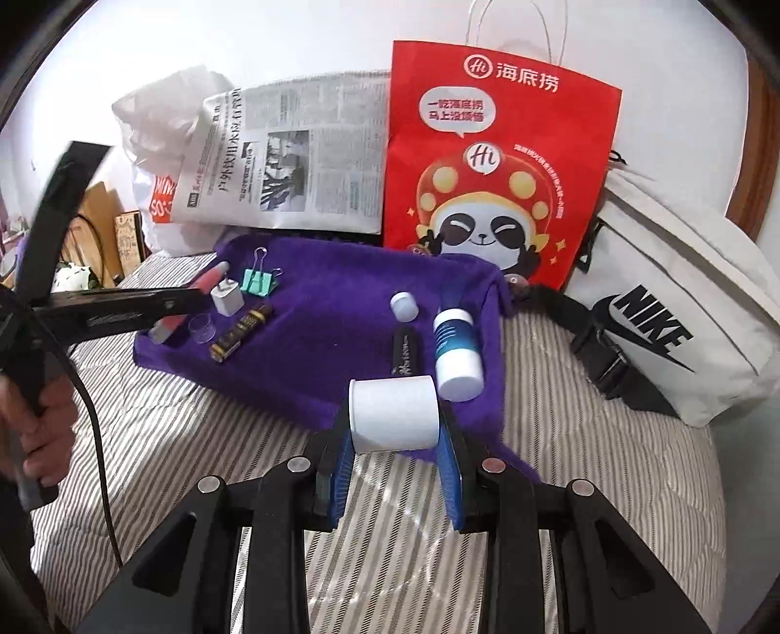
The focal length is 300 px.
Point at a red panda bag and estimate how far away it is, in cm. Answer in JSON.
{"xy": [492, 166], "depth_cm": 25.5}
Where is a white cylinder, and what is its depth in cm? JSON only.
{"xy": [393, 414], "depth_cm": 10.1}
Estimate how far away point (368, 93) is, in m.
0.239
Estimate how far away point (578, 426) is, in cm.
22.0
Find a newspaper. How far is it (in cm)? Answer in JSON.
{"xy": [292, 156], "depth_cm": 30.0}
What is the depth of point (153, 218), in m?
0.316
